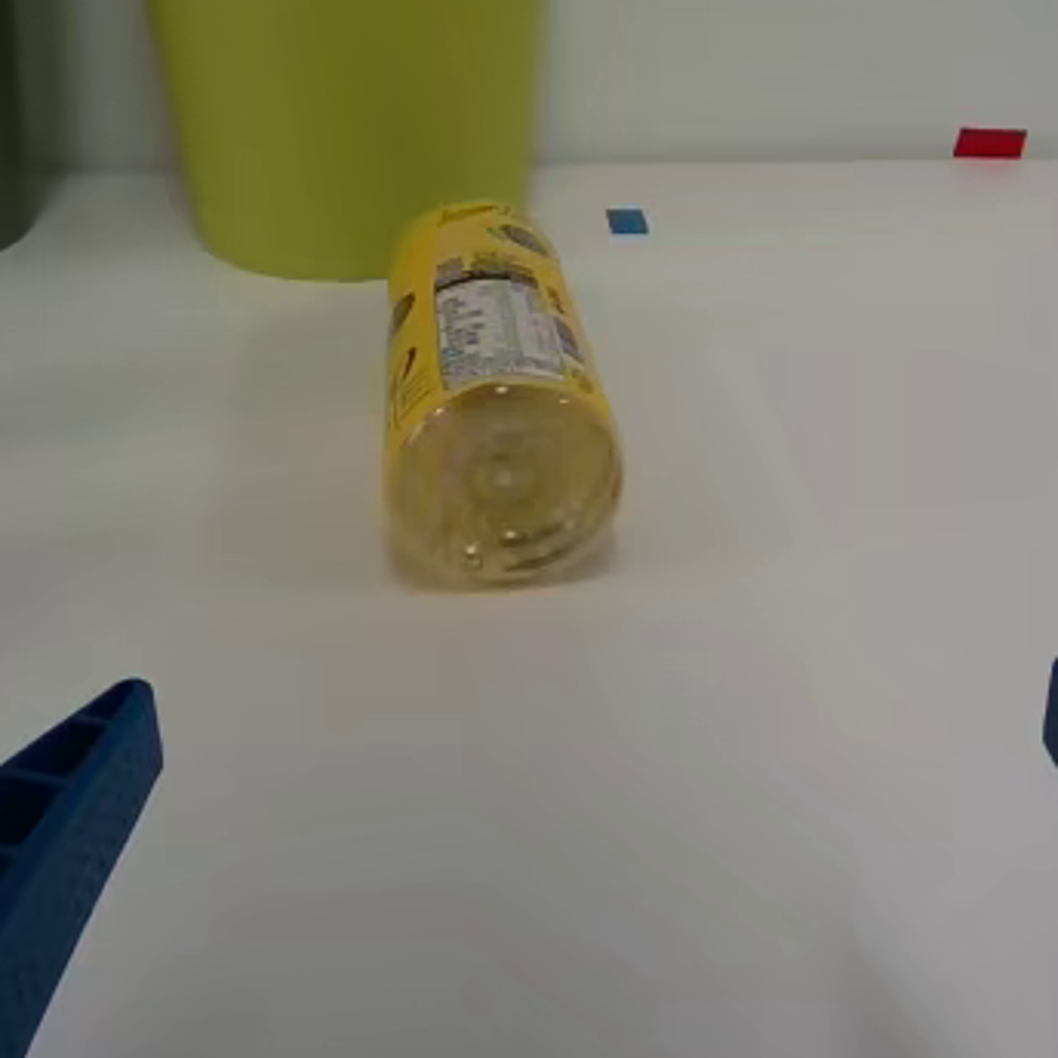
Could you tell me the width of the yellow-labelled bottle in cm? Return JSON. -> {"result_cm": 5.8}
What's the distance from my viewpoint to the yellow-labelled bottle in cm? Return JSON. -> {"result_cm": 30.7}
